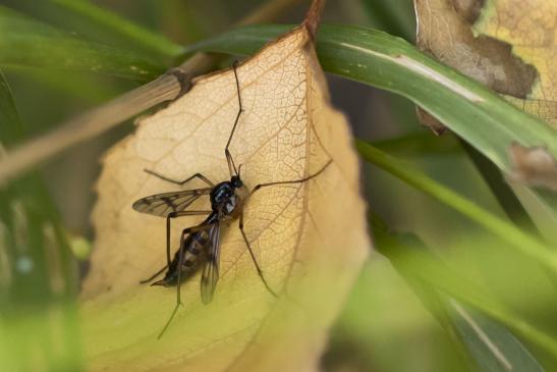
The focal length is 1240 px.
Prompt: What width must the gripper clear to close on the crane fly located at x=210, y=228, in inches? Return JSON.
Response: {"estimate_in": 0.6}

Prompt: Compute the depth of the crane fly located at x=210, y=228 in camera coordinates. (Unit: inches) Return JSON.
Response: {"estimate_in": 4.5}

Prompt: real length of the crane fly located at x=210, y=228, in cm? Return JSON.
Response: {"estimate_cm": 2.6}

